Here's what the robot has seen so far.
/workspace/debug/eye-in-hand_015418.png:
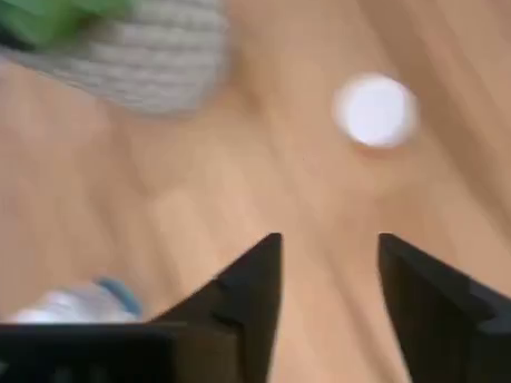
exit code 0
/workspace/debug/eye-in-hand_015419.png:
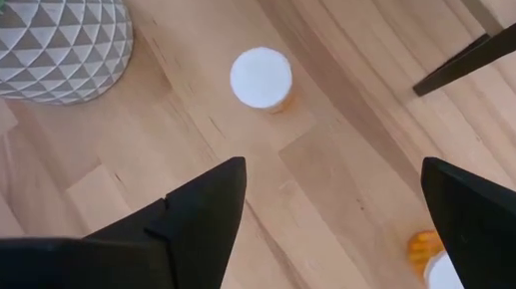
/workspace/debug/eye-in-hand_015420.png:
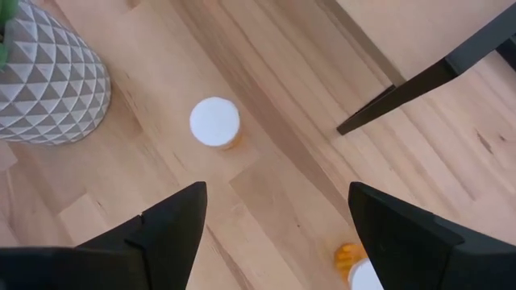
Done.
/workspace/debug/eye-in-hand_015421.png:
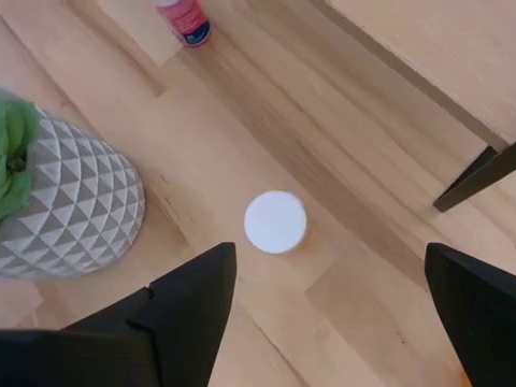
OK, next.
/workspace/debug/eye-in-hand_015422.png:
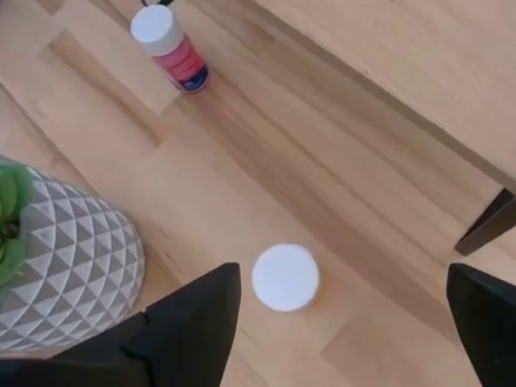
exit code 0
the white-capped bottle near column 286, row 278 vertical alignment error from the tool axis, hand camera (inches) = down: 2.9
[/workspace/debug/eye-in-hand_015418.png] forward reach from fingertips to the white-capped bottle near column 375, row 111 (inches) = 5.2
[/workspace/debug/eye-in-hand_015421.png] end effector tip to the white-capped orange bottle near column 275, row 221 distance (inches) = 5.6
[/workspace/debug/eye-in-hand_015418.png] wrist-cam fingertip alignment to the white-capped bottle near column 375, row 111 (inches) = right: 1.4, then up: 0.7
